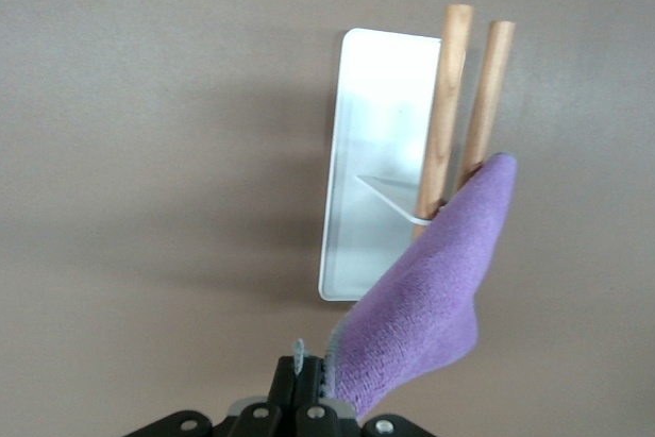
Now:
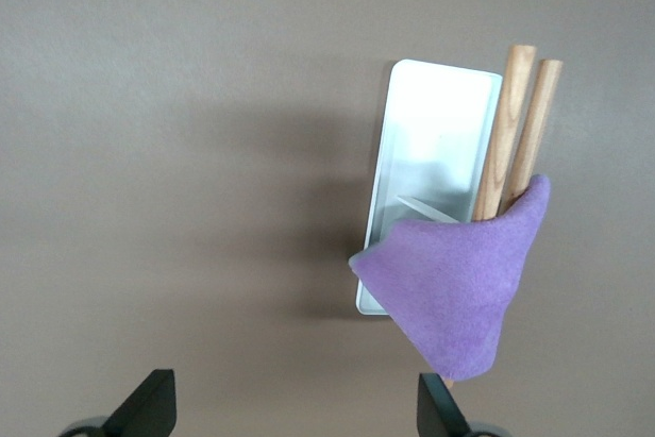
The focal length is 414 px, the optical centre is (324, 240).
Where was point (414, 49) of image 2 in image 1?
[366, 17]
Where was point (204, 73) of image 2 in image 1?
[140, 50]
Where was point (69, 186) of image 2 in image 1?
[6, 173]
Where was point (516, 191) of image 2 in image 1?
[469, 167]
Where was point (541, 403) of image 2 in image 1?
[520, 386]
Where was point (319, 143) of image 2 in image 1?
[269, 121]
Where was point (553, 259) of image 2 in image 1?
[527, 239]
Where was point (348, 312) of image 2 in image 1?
[312, 298]
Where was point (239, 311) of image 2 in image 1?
[197, 298]
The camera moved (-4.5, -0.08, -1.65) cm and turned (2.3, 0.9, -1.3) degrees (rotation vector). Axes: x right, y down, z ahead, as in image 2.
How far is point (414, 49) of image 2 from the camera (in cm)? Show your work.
In image 1: (366, 17)
Lens distortion: small
Without the rotation = (366, 17) rotated by (-2.3, -0.9, 1.3) degrees = (363, 39)
Parallax in x = 363 - 414 = -51 px
Pixels from centre = 363 - 324 = 39 px
Depth = (focal length * move right - pixels from centre * move ahead) / parallax = (414 * (-4.5) - 39 * (-1.65)) / (-51) = (-1863 - (-64.35)) / (-51) = -1798.65 / (-51) = 35.3 cm
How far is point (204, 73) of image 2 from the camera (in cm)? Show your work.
In image 1: (140, 50)
Lens distortion: small
Without the rotation = (140, 50) rotated by (-2.3, -0.9, 1.3) degrees = (140, 64)
Parallax in x = 140 - 204 = -64 px
Pixels from centre = 140 - 324 = -184 px
Depth = (focal length * move right - pixels from centre * move ahead) / parallax = (414 * (-4.5) - (-184) * (-1.65)) / (-64) = (-1863 - 303.6) / (-64) = -2166.6 / (-64) = 33.9 cm
